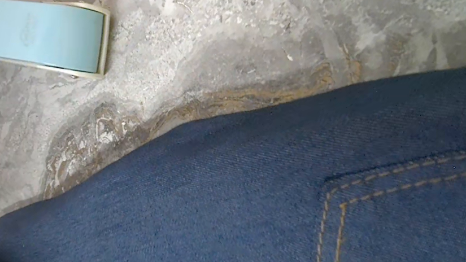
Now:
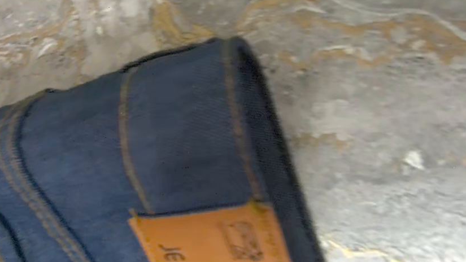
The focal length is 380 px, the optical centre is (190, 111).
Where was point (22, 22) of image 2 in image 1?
[265, 80]
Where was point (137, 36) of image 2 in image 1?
hidden
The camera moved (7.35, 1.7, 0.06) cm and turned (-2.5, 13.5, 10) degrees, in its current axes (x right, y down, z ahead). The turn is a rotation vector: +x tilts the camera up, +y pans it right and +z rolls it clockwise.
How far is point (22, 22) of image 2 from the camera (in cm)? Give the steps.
Same point in image 1: (265, 80)
Lens distortion: small, but non-square pixels can throw off triangulation
Estimated depth ≈ 19.2 cm
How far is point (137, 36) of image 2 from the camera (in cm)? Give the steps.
Same point in image 1: hidden, so can't triangulate
Estimated depth ≈ 17.2 cm
